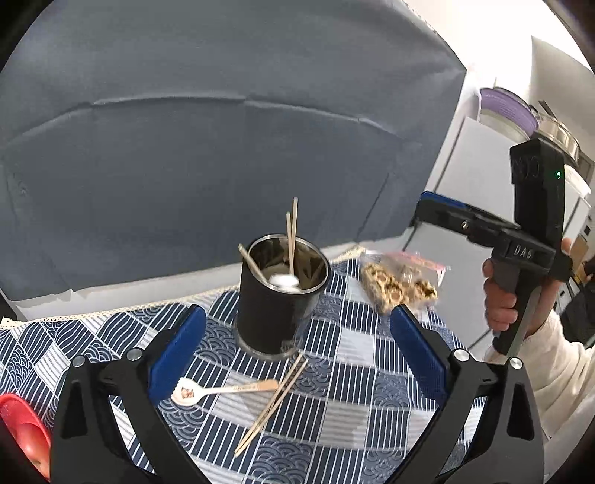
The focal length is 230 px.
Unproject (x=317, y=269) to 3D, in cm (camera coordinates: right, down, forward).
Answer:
(2.6, 3.5, 29.2)

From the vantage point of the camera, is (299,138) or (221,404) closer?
(221,404)

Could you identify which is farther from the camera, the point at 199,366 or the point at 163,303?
the point at 163,303

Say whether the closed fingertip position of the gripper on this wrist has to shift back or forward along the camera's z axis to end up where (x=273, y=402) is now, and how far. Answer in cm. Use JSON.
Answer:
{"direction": "forward", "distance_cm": 12.9}

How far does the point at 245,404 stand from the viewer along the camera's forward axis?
0.815ft

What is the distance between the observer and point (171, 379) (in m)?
0.068

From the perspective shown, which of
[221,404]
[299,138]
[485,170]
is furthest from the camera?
[485,170]

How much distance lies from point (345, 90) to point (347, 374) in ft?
1.512

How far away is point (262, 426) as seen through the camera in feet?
0.743

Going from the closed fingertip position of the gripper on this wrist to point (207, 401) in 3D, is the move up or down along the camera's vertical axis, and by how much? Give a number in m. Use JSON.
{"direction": "down", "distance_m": 0.179}

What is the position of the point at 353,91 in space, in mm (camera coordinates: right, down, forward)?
(95, -253, 316)

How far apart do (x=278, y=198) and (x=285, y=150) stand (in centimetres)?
8.7

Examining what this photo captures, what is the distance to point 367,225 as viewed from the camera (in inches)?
22.86

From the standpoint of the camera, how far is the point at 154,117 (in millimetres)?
211

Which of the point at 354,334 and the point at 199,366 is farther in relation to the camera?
the point at 354,334

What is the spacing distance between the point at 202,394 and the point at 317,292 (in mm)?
210

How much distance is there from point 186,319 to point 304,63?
338mm

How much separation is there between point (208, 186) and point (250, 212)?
91 millimetres

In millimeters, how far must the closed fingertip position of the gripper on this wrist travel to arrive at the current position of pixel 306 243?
177

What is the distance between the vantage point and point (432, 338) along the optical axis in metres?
0.078

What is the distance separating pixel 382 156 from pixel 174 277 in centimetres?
48.8

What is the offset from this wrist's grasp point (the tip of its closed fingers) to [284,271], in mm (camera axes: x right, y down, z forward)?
(-17, 6, 193)

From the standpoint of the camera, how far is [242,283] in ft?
0.860

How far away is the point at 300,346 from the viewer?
346mm

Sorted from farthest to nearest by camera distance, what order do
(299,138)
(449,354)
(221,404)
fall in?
(299,138) → (221,404) → (449,354)

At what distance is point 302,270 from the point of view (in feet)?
1.018

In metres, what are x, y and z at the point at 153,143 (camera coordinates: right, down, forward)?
(-0.183, -0.126, 0.231)
